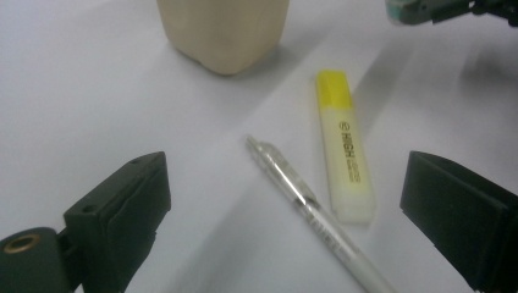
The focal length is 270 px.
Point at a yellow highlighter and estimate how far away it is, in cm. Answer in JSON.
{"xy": [353, 200], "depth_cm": 15.4}
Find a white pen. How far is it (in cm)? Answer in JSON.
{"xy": [269, 156], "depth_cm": 17.0}
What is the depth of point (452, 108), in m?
0.225
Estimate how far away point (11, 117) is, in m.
0.174
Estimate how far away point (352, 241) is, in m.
0.155
